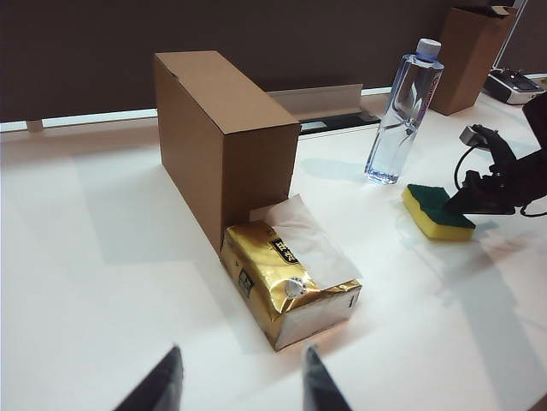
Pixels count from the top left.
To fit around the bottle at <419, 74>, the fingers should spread 59 mm.
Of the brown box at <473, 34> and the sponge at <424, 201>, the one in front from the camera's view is the sponge.
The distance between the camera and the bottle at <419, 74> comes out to 569 mm.
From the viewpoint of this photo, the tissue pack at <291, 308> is 365 mm away.
